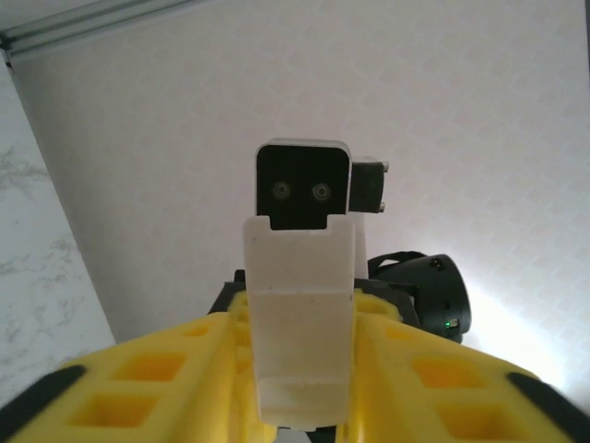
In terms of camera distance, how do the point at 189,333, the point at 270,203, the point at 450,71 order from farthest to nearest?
the point at 450,71 > the point at 270,203 > the point at 189,333

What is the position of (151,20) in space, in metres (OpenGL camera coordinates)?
(-0.244, 0.341, -0.612)

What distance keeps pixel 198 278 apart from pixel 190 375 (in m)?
0.670

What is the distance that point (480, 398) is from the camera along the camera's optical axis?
0.058 m

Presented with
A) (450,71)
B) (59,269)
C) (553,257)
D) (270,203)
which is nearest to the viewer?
(270,203)

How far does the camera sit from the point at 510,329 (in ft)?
2.347

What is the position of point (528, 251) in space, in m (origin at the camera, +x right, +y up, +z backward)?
(0.447, -0.060, -0.681)

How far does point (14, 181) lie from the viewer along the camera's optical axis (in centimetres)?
53.1

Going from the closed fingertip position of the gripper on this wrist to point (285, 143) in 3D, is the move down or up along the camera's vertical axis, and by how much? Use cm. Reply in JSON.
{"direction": "up", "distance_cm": 6.3}

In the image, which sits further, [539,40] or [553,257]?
[553,257]

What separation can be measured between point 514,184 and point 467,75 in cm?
21.5

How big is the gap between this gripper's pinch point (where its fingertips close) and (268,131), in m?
0.584

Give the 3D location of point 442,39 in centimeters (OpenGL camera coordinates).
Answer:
(25.2, 30.7, -60.8)

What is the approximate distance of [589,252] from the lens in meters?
0.680

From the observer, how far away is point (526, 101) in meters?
0.625

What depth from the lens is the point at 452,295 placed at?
226 mm

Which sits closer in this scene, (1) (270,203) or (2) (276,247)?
(2) (276,247)

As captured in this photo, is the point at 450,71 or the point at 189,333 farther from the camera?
the point at 450,71

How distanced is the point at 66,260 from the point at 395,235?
0.579 m

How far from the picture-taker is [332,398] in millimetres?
89

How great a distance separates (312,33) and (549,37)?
0.401m

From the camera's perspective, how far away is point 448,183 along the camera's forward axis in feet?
2.157

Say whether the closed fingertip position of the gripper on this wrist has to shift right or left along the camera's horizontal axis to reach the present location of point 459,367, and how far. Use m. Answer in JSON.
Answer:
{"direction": "right", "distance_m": 0.031}

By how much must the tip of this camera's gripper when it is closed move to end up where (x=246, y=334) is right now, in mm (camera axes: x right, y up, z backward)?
(-14, -3, -7)

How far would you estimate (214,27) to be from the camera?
0.613 m

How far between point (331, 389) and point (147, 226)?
666 millimetres

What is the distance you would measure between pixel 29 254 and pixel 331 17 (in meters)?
0.605
